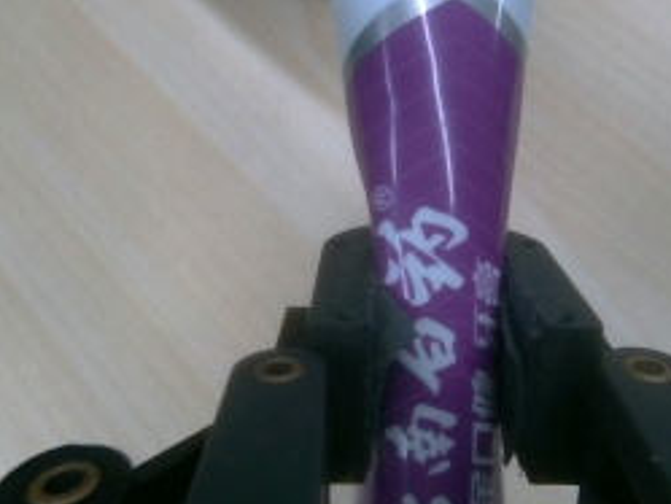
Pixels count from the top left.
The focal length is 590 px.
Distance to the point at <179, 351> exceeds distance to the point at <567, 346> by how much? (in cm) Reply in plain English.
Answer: 12.1 centimetres behind.
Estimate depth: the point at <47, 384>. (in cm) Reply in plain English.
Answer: Roughly 19.5 centimetres from the viewpoint.
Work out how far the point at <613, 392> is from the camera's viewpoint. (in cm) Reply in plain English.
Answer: Its depth is about 6.5 centimetres.
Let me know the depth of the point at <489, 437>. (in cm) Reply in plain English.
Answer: Estimated at 8.2 centimetres.
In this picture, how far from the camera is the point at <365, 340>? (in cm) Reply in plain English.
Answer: I'd say 7.3 centimetres.
